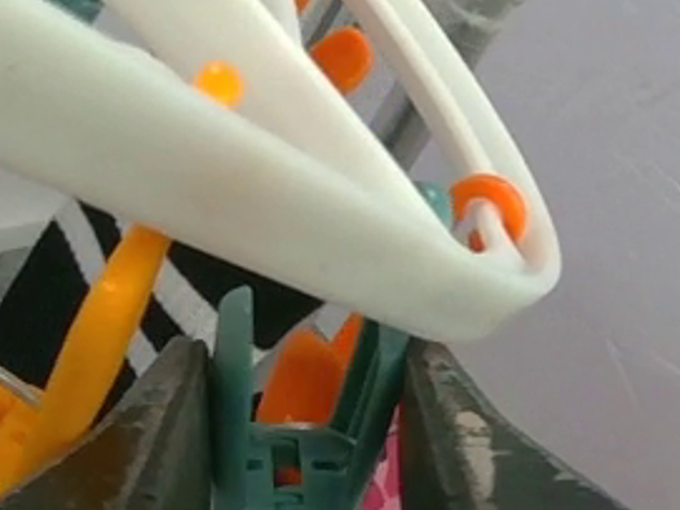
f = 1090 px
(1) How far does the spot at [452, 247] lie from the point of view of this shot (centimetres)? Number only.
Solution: 11.9
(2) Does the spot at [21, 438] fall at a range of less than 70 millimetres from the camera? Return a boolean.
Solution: False
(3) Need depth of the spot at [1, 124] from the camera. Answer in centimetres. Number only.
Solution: 7.8
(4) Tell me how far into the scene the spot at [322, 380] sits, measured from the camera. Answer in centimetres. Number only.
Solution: 14.1
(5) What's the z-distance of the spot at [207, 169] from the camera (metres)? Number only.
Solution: 0.091
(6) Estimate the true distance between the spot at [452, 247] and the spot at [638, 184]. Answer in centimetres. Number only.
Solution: 56.7
